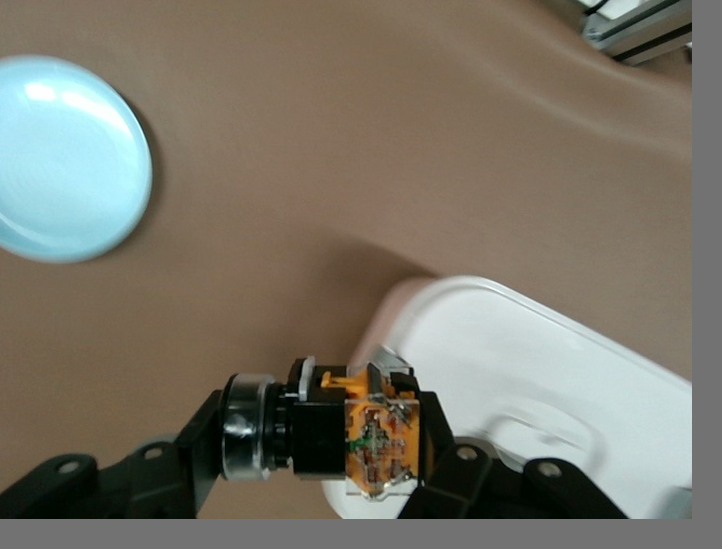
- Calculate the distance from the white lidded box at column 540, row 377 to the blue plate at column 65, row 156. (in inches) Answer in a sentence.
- That's roughly 19.1 inches.
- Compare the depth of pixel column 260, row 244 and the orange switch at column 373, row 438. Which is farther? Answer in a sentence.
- Pixel column 260, row 244 sits farther back.
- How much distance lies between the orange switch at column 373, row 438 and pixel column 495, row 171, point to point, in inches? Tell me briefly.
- Estimated: 16.4 inches.
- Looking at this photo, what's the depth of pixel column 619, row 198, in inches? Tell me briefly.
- Depth: 19.6 inches.
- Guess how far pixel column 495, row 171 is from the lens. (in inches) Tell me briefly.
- Around 18.7 inches.
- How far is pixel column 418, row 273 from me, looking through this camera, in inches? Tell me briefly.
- 19.0 inches from the camera.
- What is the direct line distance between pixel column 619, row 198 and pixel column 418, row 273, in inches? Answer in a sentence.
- The distance is about 10.2 inches.
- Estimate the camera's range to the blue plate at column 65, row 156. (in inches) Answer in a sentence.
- I'd say 16.0 inches.
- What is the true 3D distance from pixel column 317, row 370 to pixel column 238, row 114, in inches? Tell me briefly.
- Straight line: 14.2 inches.
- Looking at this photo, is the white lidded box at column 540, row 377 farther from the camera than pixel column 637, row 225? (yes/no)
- no
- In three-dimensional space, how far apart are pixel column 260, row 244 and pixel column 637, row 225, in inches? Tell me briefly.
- Around 17.8 inches, point to point.
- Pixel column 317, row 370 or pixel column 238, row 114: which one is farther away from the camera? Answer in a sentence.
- That's pixel column 238, row 114.
